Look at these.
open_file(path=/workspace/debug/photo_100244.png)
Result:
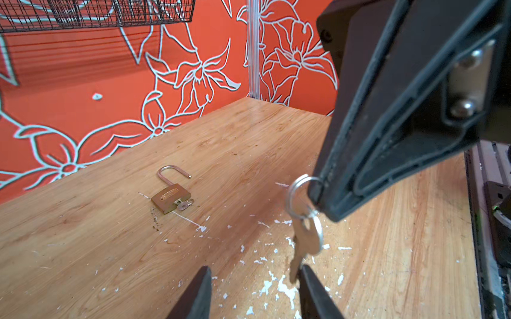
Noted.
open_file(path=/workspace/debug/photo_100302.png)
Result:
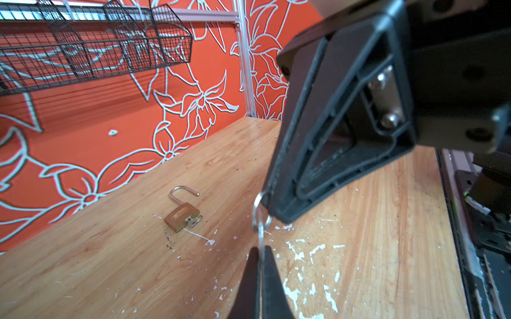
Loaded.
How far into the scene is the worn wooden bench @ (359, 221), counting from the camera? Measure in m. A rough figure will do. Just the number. 0.33
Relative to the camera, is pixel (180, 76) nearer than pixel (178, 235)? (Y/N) N
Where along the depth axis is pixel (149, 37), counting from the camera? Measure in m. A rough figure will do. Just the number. 0.52
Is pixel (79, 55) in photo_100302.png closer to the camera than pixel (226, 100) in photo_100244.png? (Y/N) Y
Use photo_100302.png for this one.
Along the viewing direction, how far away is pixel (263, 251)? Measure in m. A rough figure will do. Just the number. 0.09
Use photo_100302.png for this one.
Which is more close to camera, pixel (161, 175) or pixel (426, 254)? pixel (426, 254)
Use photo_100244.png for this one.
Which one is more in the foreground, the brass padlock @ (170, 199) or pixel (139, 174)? brass padlock @ (170, 199)
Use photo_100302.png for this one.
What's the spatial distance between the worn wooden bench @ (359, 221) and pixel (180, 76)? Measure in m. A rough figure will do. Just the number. 0.66
